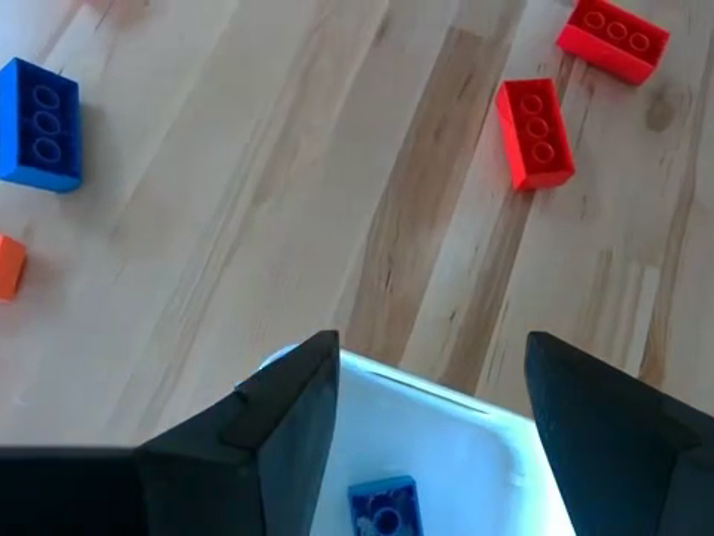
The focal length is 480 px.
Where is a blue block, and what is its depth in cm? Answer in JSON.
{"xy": [40, 125], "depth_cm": 26.2}
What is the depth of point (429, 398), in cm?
25.9
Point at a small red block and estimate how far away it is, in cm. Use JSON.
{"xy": [606, 36], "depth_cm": 30.7}
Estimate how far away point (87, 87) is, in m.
0.289
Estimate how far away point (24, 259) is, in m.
0.262
